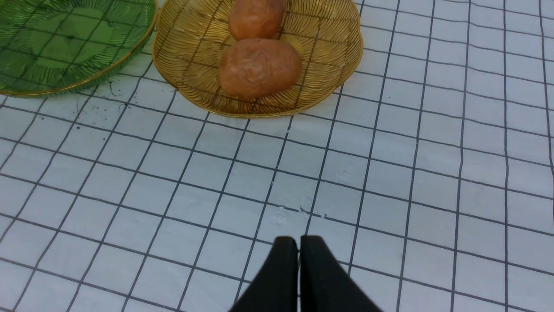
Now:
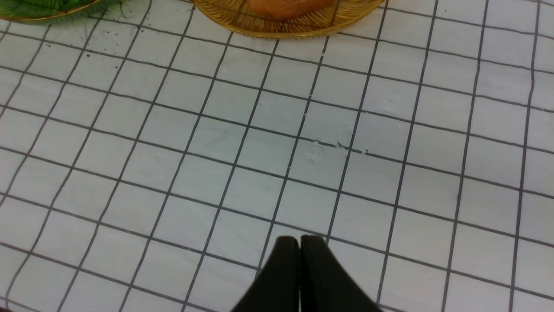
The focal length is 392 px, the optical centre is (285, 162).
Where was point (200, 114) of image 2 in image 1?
[178, 182]
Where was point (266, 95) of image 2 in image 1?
[238, 165]
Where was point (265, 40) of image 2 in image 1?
[238, 118]
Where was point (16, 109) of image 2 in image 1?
[8, 176]
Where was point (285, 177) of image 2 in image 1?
[254, 239]
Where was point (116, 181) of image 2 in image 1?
[99, 243]
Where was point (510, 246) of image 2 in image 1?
[447, 300]
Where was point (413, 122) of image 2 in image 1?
[364, 190]
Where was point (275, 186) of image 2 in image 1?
[244, 247]
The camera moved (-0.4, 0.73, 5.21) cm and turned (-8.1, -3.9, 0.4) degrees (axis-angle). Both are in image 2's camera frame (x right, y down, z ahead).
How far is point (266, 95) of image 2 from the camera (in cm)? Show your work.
Match in image 1: (238, 165)
Lens distortion: small
With the camera's turn undone = (238, 165) rotated by (8.1, 3.9, -0.4) degrees = (264, 110)
Parallax in y = 110 - 95 = 15 px
Pixels from centre = 110 - 162 = -52 px
Depth = (focal length * move down - pixels from centre * move ahead) / parallax = (392 * 0.73 - (-52) * 5.21) / 15 = (286.16 - (-270.92)) / 15 = 557.08 / 15 = 37.1 cm
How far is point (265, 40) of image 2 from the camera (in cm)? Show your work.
Match in image 1: (238, 118)
Lens distortion: small
With the camera's turn undone = (238, 118) rotated by (8.1, 3.9, -0.4) degrees = (264, 61)
Parallax in y = 61 - 40 = 21 px
Pixels from centre = 61 - 162 = -101 px
Depth = (focal length * move down - pixels from centre * move ahead) / parallax = (392 * 0.73 - (-101) * 5.21) / 21 = (286.16 - (-526.21)) / 21 = 812.37 / 21 = 38.7 cm
